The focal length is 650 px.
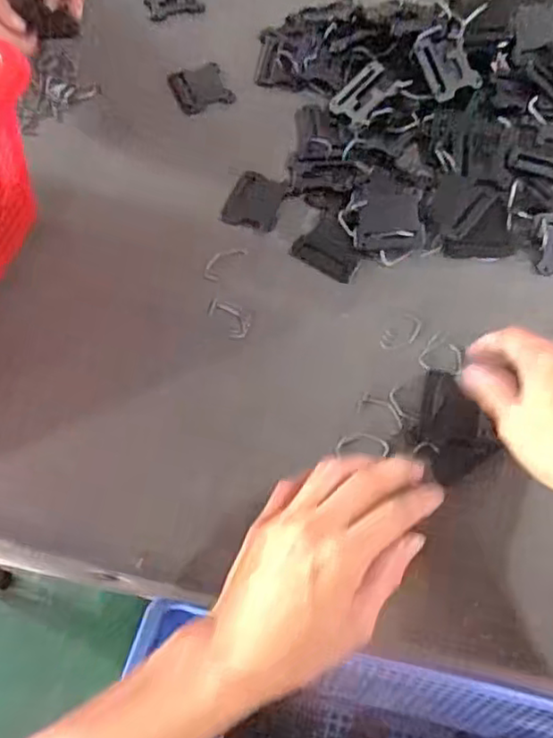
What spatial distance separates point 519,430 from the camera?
0.332 metres

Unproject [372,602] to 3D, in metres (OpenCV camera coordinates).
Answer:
(0.048, 0.116, 0.316)

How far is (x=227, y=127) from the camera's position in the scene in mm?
557

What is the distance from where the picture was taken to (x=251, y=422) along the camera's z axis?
0.414 metres

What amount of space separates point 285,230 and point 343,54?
0.626 ft

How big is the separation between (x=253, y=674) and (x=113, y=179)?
1.285 ft

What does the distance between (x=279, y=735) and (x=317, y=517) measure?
8.82 inches

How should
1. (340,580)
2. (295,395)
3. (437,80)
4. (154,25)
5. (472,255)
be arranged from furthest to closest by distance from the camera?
(154,25), (437,80), (472,255), (295,395), (340,580)

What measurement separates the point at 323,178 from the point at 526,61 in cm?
20.0

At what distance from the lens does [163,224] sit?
49.7 centimetres

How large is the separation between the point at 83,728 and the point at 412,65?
20.34 inches

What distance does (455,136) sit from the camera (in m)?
0.519

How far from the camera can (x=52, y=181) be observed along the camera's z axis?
1.661ft

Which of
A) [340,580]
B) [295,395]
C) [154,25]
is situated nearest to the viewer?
[340,580]

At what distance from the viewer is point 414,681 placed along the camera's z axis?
0.448 metres

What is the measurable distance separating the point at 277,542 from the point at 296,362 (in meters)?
0.152

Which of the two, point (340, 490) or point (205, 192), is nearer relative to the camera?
point (340, 490)

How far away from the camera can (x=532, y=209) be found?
487 mm

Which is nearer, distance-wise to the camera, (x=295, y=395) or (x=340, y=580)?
(x=340, y=580)

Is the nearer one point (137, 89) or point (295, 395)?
point (295, 395)

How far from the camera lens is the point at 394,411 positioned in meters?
0.421

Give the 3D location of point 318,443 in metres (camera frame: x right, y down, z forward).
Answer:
(0.027, 0.047, 0.405)

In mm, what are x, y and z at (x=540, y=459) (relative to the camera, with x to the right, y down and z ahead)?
(132, 45, 317)
